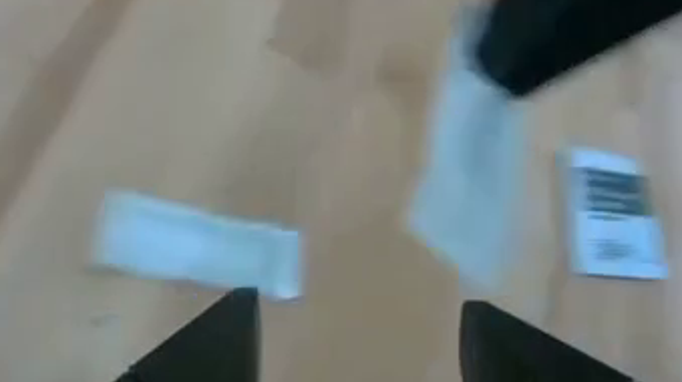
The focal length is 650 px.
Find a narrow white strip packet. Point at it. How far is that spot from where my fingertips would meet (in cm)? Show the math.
Where the fingertips would meet: at (364, 326), depth ~ 11.0 cm
Narrow white strip packet: at (165, 240), depth ~ 18.7 cm
Forward = object depth - fingertip depth = 18.7 - 11.0 = 7.7 cm
Right of the fingertips ~ -4.9 cm
Down from the fingertips ~ -1.1 cm
Distance = sqrt(forward**2 + right**2 + down**2) = sqrt(7.7**2 + (-4.9)**2 + (-1.1)**2) = 9.2 cm
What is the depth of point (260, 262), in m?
0.20
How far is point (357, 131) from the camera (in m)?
0.23
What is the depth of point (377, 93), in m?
0.24
